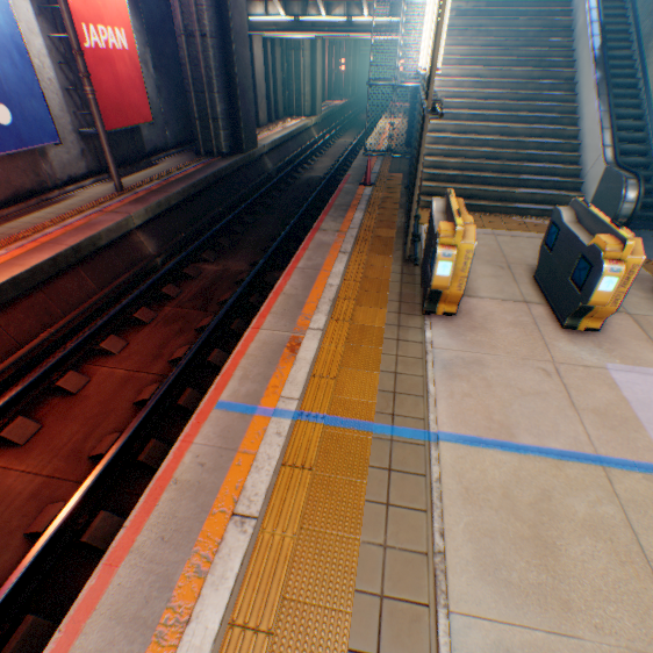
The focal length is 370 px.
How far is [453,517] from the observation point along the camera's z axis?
3.04 meters

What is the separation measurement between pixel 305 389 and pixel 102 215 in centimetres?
786

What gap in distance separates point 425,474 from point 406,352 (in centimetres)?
181

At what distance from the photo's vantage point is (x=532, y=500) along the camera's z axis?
10.4ft

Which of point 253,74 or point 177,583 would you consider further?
point 253,74

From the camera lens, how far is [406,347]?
496 cm

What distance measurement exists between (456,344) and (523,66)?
1079 centimetres

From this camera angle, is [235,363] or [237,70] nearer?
[235,363]

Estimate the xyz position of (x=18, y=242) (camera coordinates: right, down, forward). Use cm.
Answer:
(-628, -171, 770)

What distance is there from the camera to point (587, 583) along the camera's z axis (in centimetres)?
264

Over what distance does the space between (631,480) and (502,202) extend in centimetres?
790

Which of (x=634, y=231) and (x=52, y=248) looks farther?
(x=634, y=231)

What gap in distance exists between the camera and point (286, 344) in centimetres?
502

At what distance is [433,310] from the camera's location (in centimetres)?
557

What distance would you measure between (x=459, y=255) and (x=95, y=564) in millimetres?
5497

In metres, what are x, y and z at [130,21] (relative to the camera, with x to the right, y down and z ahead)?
(-5.81, -9.05, 11.33)

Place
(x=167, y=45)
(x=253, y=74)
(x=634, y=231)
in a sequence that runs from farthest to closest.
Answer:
(x=253, y=74) → (x=167, y=45) → (x=634, y=231)

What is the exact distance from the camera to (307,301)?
5945 millimetres

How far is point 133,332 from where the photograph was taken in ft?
23.9

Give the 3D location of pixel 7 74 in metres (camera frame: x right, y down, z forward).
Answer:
(-6.75, -5.32, 8.09)

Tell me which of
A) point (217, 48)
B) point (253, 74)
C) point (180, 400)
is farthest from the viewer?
point (253, 74)

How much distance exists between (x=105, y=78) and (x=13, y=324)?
26.4 feet

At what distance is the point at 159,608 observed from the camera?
2.54 meters
